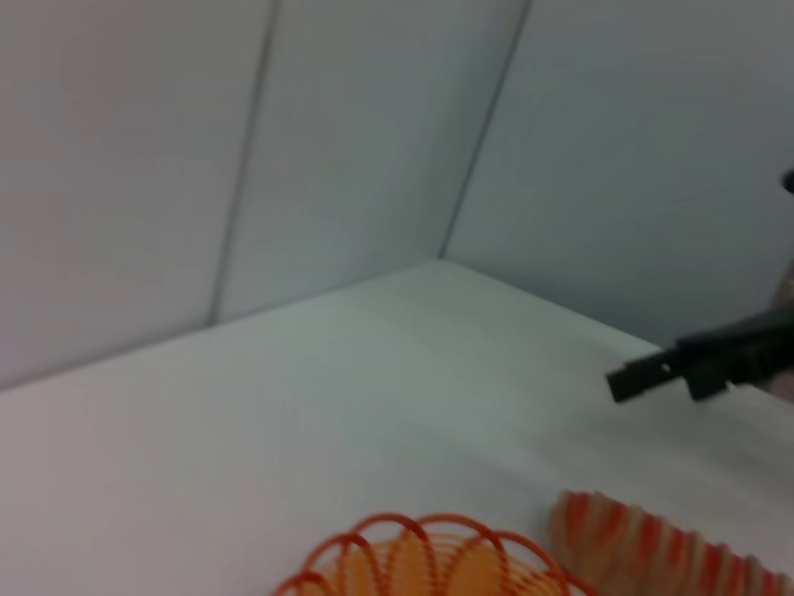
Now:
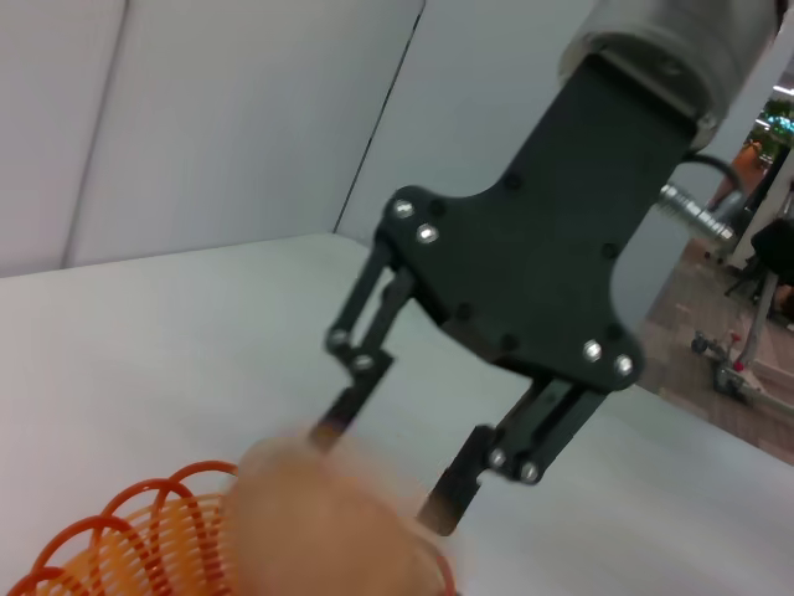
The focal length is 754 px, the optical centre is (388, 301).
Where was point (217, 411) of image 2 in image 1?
[365, 454]
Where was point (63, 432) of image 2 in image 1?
[241, 485]
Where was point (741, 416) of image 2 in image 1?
out of view
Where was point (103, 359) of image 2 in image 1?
[261, 411]
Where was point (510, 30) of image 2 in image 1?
[602, 47]
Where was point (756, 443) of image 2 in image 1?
out of view
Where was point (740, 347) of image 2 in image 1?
out of view
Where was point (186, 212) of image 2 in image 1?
[310, 260]
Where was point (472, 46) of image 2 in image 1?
[564, 67]
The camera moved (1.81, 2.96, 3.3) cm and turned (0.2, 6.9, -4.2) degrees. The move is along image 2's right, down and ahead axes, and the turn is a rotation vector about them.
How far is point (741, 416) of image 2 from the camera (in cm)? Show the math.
Same point in image 1: out of view, so can't triangulate
Depth by eye ≈ 266.9 cm
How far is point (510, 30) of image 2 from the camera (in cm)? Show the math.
Same point in image 1: (602, 47)
Lens distortion: small
Without the rotation = (602, 47) rotated by (-0.2, -6.9, 4.2) degrees = (524, 69)
Shift in y = 69 - 30 = 39 px
Pixels from centre = 69 - 301 = -232 px
Depth = (focal length · move down - pixels from centre · move ahead) / shift = (754 · 2.96 - (-232) · 3.3) / 39 = (2231.84 - (-765.6)) / 39 = 2997.44 / 39 = 76.9 cm
